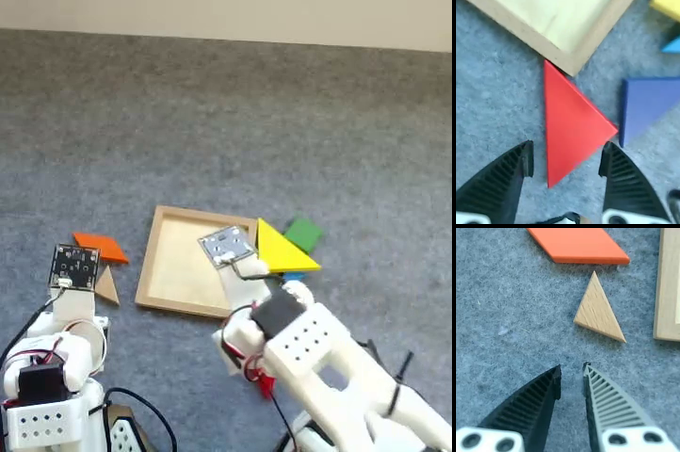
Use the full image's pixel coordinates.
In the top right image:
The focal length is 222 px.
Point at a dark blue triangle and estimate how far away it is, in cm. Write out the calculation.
Location: (650, 103)
Endpoints: (633, 77), (662, 114)
Size in the image = sqrt((662 - 633)**2 + (114 - 77)**2) = 47 px
True size ~ 3.3 cm
Distance from the camera = focal length * true size / size in the image = 222 * 3.3 / 47 = 15.6 cm
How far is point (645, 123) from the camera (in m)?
0.154
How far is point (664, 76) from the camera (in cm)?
14.8
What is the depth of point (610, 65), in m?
0.148
